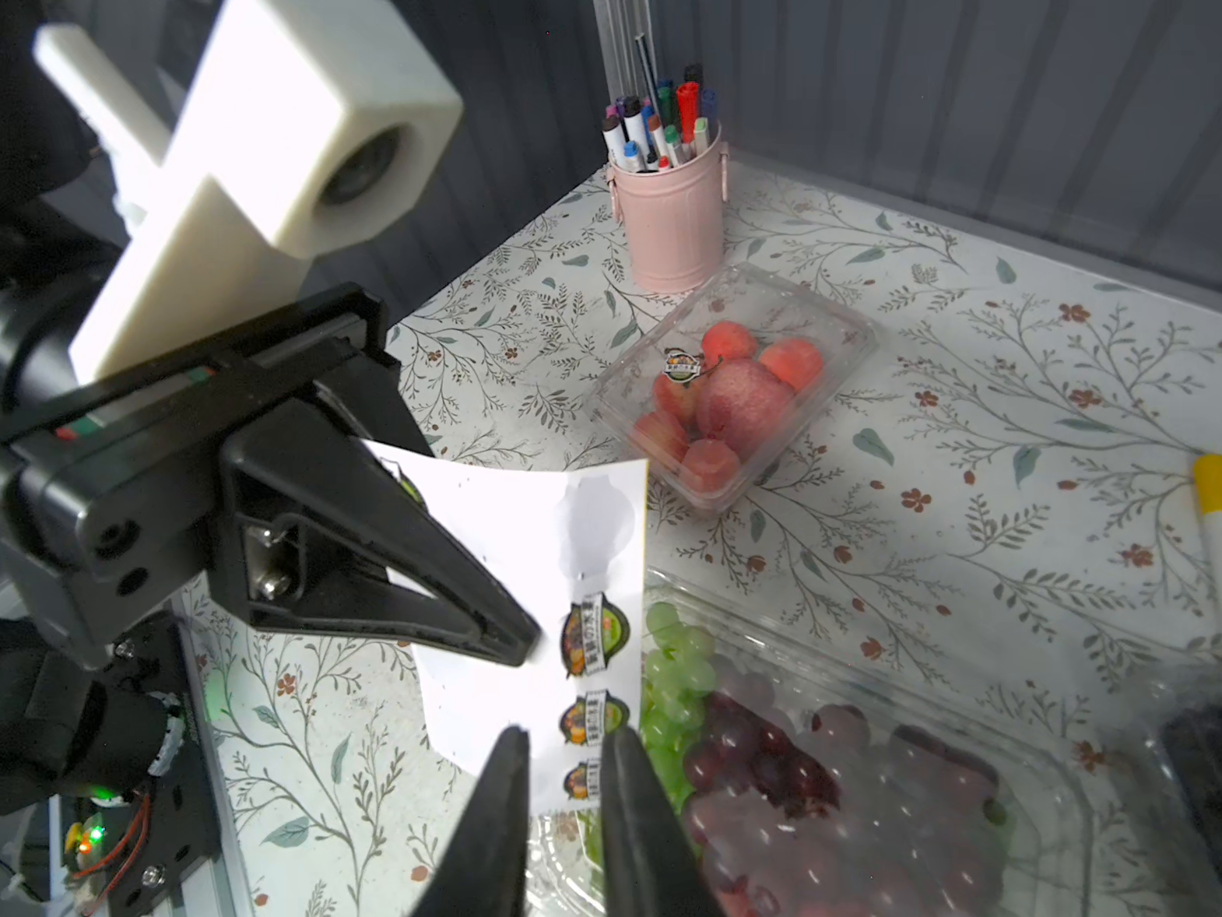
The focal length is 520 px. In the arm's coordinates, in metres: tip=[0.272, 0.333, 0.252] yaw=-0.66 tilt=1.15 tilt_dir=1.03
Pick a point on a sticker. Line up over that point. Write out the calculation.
Sticker: at (594, 702)
Spot straight below the gripper: (689, 852)
Error right in the picture ≈ -0.003 m
Error up in the picture ≈ 0.015 m
Picture right, in the arm's axes = (cos(yaw), sin(yaw)) = (cos(-0.66), sin(-0.66)) = (0.790, -0.613)
Picture up, in the arm's axes = (-sin(yaw), cos(yaw)) = (0.613, 0.790)
Move = error right × picture right + error up × picture up = -0.003 × (0.790, -0.613) + 0.015 × (0.613, 0.790) = (0.007, 0.014) m
Goal = tip + move = (0.272, 0.333) + (0.007, 0.014) = (0.279, 0.347) m
Distance to move = √(0.007² + 0.014²) = 0.016 m
Lined up before the move (within 0.02 m)? 0.016 < 0.02, so yes
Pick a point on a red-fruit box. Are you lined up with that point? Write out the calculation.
Red-fruit box: at (714, 394)
Spot straight below the gripper: (689, 852)
Error right in the picture ≈ 0.050 m
Error up in the picture ≈ 0.223 m
Picture right, in the arm's axes = (cos(yaw), sin(yaw)) = (cos(-0.66), sin(-0.66)) = (0.790, -0.613)
Picture up, in the arm's axes = (-sin(yaw), cos(yaw)) = (0.613, 0.790)
Move = error right × picture right + error up × picture up = 0.050 × (0.790, -0.613) + 0.223 × (0.613, 0.790) = (0.176, 0.146) m
Goal = tip + move = (0.272, 0.333) + (0.176, 0.146) = (0.448, 0.479) m
Distance to move = √(0.176² + 0.146²) = 0.229 m
Lined up (within 0.02 m)? 0.229 ≥ 0.02, so no
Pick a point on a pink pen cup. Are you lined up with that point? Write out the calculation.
Pink pen cup: at (667, 205)
Spot straight below the gripper: (689, 852)
Error right in the picture ≈ 0.040 m (measured in the arm's xy plane; from this camera angle, the point appears left of the landing spot)
Error up in the picture ≈ 0.416 m
Picture right, in the arm's axes = (cos(yaw), sin(yaw)) = (cos(-0.66), sin(-0.66)) = (0.790, -0.613)
Picture up, in the arm's axes = (-sin(yaw), cos(yaw)) = (0.613, 0.790)
Move = error right × picture right + error up × picture up = 0.040 × (0.790, -0.613) + 0.416 × (0.613, 0.790) = (0.287, 0.304) m
Goal = tip + move = (0.272, 0.333) + (0.287, 0.304) = (0.559, 0.637) m
Distance to move = √(0.287² + 0.304²) = 0.418 m
Lined up (within 0.02 m)? 0.418 ≥ 0.02, so no
